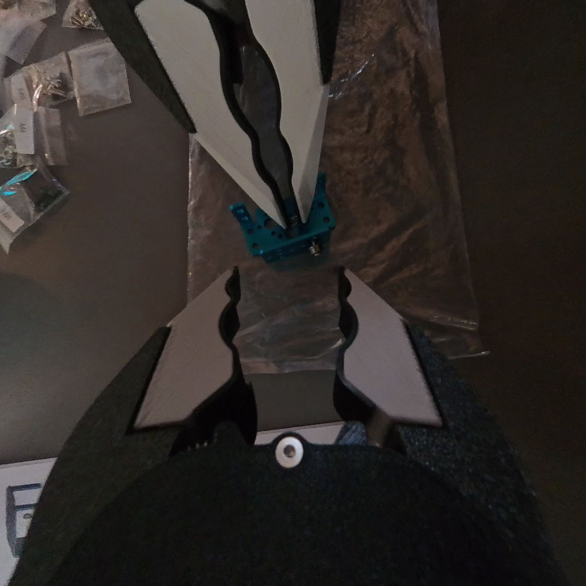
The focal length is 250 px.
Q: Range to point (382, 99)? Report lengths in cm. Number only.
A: 16.7
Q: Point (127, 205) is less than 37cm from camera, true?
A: yep
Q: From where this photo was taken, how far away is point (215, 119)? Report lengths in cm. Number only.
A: 10.9
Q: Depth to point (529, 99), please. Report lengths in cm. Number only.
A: 16.0
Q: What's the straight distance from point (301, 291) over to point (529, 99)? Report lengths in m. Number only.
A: 0.194
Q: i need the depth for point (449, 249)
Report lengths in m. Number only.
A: 0.153
